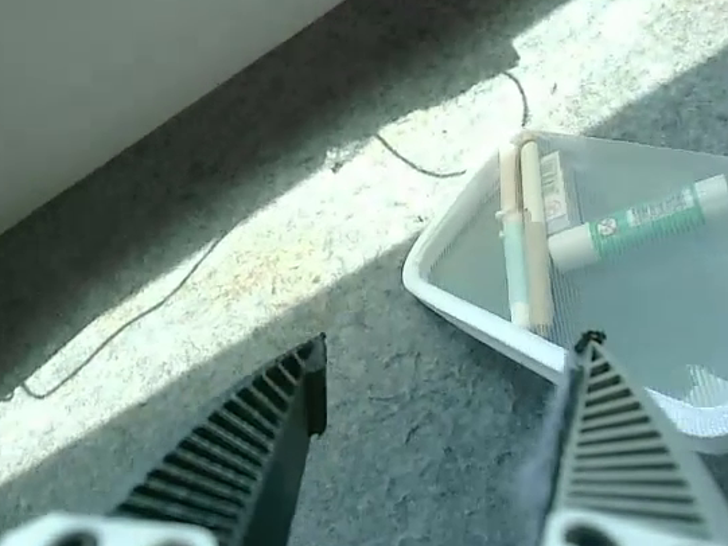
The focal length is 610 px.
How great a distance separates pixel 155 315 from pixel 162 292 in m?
0.017

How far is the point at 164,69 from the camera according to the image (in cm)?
45.9

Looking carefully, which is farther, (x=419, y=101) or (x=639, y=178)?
(x=419, y=101)

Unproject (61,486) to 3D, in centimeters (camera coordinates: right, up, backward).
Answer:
(-19.7, -13.9, -39.6)

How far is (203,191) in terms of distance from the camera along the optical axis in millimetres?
457

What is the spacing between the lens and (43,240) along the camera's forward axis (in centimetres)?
48.3

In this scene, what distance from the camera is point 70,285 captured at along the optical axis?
45.8 cm

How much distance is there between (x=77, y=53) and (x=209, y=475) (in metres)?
0.416

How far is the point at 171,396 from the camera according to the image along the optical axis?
400mm

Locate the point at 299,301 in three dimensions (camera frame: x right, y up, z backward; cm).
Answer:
(-4.3, -1.9, -40.0)

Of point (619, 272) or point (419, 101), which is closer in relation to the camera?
point (619, 272)

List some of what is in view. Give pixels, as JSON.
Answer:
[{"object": "green-printed tube", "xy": [638, 219]}]

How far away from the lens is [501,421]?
338 mm

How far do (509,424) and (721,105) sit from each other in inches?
9.14

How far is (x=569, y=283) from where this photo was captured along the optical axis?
35.2cm

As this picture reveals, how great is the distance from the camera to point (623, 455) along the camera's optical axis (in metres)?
0.091

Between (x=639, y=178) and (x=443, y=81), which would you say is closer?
(x=639, y=178)

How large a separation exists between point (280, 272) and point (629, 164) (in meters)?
0.230
